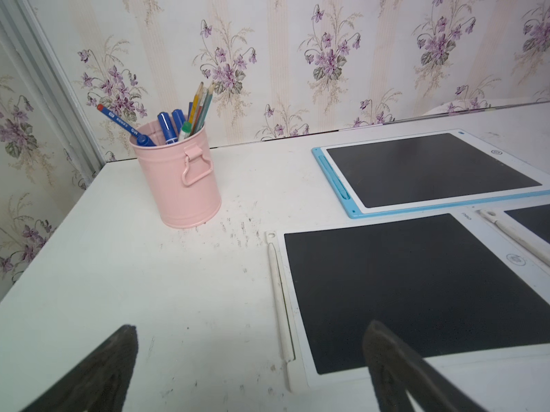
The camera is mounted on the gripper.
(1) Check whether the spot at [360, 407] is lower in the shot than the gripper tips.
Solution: Yes.
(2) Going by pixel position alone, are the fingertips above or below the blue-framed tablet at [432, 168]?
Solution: Below.
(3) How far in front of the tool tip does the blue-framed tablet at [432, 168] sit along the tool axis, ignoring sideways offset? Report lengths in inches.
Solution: 10.9 in.
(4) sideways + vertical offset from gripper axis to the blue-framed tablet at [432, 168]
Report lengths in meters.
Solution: 0.279 m right, 0.027 m down.
